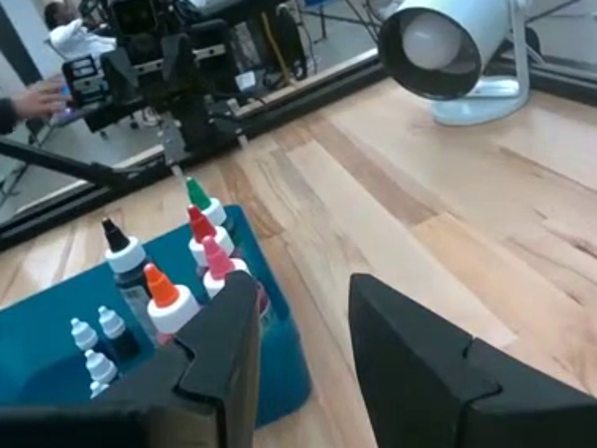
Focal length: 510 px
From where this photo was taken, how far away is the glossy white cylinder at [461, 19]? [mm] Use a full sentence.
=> The camera sees the glossy white cylinder at [461, 19] at a depth of 472 millimetres.
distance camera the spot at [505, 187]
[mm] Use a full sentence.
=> The estimated depth of the spot at [505, 187] from the camera is 448 millimetres.
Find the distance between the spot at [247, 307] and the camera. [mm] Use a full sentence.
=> Seen from the camera, the spot at [247, 307] lies at a depth of 88 millimetres.
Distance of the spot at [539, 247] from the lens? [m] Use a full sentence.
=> In this image, the depth of the spot at [539, 247] is roughly 0.376 metres.
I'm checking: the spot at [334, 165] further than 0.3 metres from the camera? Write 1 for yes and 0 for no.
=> 1
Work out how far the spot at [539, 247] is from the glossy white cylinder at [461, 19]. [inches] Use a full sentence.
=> The 3D distance between the spot at [539, 247] and the glossy white cylinder at [461, 19] comes to 8.8 inches.
